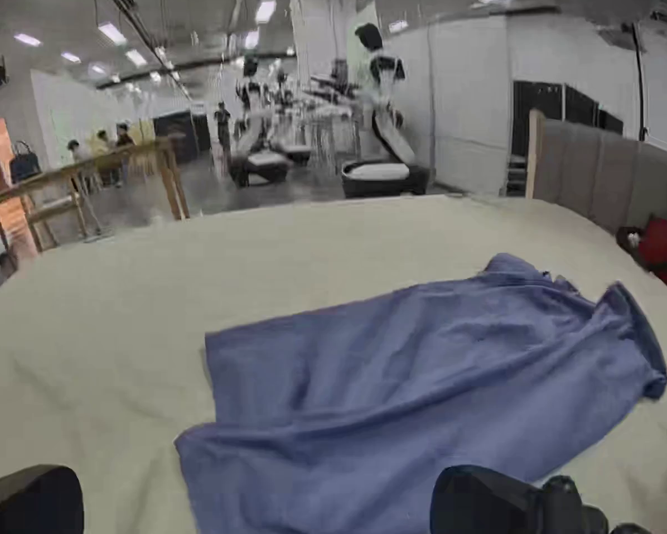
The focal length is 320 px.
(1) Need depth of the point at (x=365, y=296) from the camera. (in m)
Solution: approx. 0.515 meters
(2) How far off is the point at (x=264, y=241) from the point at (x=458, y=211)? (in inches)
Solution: approx. 26.7 inches
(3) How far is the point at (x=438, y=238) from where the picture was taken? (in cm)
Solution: approx. 79.2 centimeters
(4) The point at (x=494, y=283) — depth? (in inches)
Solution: approx. 20.8 inches
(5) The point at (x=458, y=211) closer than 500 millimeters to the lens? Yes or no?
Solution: no
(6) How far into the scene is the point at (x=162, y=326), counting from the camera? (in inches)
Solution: approx. 17.2 inches
